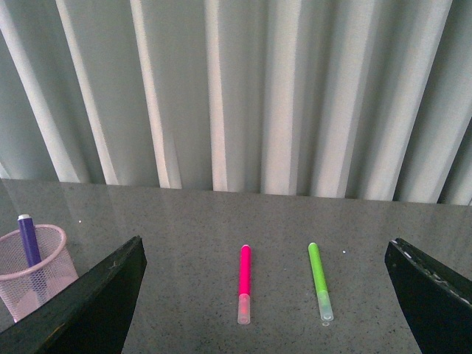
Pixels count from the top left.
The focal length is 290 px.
Using the camera on the wrist, should the hand be nudged up or down to point right at the pink pen located at (245, 265)? down
In the gripper's frame of reference, is the green marker located at (317, 267) up or down from the jaws' axis, and how much in centimetres? 26.1 down
Is the green marker located at (317, 267) to your left, gripper-wise? (Y/N) N
How much more must the gripper move forward for its fingers to be level with the pink pen located at (245, 265) in centimetres? 24.2
How far must you still advance to be level with the green marker located at (317, 267) in centimetres? 23.9
